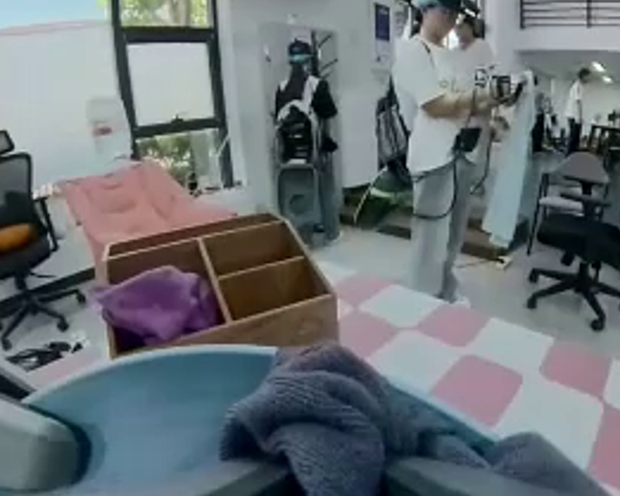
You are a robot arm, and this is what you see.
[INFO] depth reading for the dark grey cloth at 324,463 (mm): 77
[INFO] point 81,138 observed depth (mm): 2644
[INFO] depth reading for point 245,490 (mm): 71
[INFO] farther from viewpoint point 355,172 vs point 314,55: point 355,172
